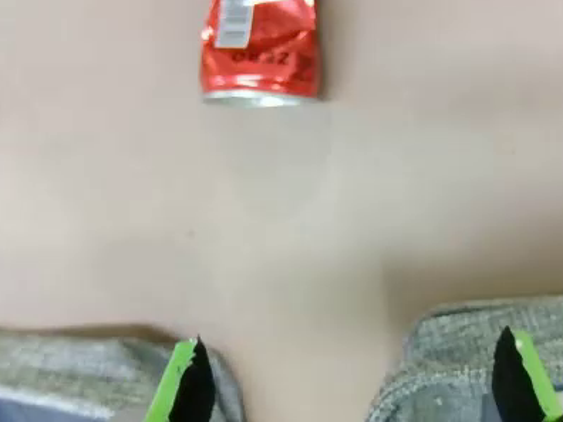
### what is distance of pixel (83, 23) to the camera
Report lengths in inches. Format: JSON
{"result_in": 11}

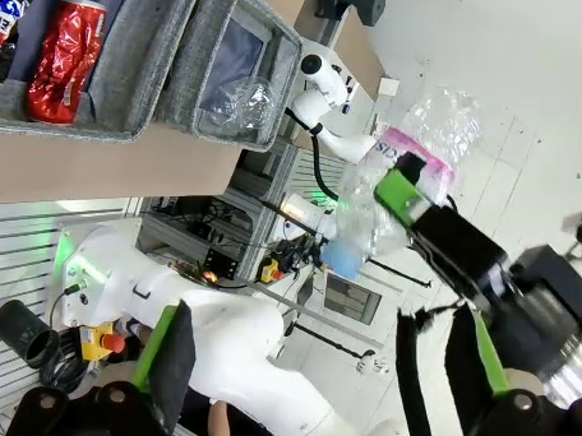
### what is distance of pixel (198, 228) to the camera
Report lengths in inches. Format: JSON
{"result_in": 100}

